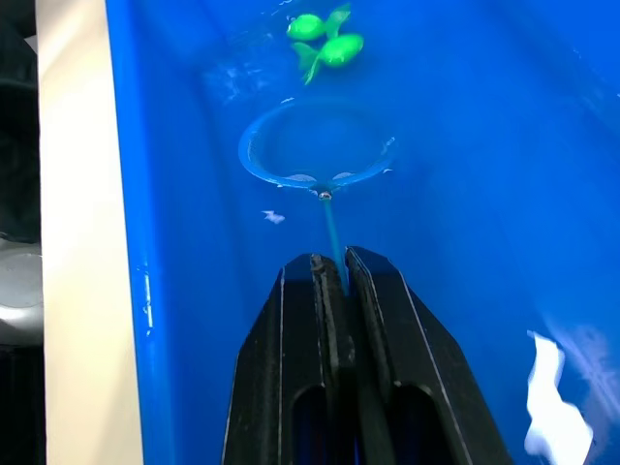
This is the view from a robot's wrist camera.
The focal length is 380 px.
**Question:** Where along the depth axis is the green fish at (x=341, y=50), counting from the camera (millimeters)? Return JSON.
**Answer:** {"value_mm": 199}

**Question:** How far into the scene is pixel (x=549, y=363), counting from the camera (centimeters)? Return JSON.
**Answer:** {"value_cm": 12.6}

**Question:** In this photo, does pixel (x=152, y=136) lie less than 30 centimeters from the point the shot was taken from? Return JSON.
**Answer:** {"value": true}

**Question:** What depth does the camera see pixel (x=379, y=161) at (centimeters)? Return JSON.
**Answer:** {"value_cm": 17.2}

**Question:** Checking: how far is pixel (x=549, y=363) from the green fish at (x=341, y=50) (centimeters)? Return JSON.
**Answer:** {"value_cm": 16.8}

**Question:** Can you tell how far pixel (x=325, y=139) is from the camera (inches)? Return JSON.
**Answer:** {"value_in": 7.1}

